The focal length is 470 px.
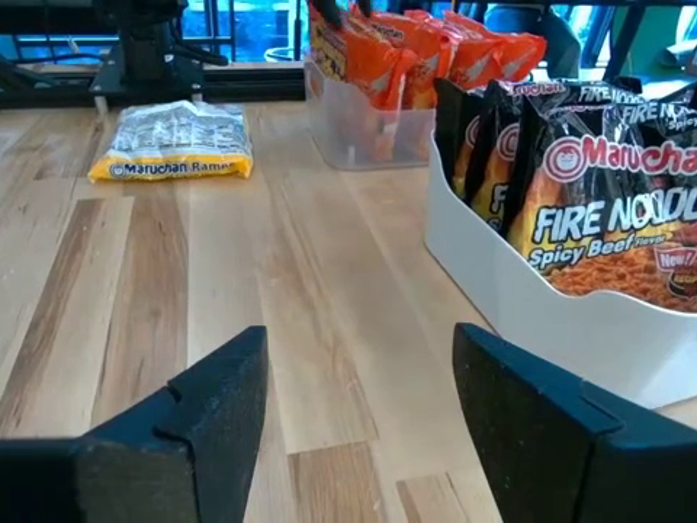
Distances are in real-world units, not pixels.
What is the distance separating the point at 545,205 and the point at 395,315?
104 mm

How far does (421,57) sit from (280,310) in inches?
10.23

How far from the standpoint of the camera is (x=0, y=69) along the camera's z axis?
1.596ft

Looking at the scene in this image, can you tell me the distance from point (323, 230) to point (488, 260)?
13.2 centimetres

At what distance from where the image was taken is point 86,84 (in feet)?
1.714

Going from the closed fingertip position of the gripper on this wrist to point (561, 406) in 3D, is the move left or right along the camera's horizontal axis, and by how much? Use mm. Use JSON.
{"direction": "right", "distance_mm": 26}

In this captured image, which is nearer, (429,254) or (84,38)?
(429,254)

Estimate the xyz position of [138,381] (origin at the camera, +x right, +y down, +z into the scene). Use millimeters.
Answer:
(-107, 61, 233)

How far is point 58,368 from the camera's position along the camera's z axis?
235mm

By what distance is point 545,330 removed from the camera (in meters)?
0.241

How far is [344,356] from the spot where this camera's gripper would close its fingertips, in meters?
0.154

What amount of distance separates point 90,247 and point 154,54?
0.988 feet

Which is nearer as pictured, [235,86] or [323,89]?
[323,89]

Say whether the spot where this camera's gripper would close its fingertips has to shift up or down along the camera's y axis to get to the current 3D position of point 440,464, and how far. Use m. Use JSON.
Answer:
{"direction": "down", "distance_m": 0.072}

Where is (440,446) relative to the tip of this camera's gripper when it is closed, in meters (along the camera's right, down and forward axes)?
(0.038, 0.067, 0.111)

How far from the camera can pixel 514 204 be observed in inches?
10.50

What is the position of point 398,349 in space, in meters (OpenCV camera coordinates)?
(0.028, 0.050, 0.268)

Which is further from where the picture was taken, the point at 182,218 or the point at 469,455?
the point at 182,218

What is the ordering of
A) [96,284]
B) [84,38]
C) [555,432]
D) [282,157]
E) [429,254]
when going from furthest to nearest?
[84,38] > [282,157] > [429,254] > [96,284] > [555,432]

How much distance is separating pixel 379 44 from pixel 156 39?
278 millimetres

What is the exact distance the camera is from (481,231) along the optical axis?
10.84 inches

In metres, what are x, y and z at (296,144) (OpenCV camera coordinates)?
(-0.053, -0.120, 0.484)

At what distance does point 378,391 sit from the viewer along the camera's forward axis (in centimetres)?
24.4

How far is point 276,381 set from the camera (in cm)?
24.3

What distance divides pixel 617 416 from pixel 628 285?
0.774 ft

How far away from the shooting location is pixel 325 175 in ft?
1.423

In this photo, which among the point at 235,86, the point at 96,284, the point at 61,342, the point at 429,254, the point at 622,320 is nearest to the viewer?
the point at 622,320
